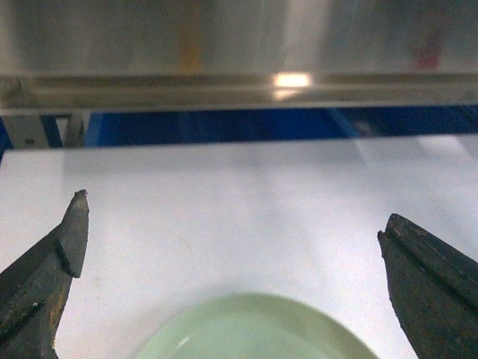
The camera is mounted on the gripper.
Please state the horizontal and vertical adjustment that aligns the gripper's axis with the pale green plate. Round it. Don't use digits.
right two centimetres; down sixteen centimetres
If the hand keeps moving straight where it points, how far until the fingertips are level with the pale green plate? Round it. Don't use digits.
eight centimetres
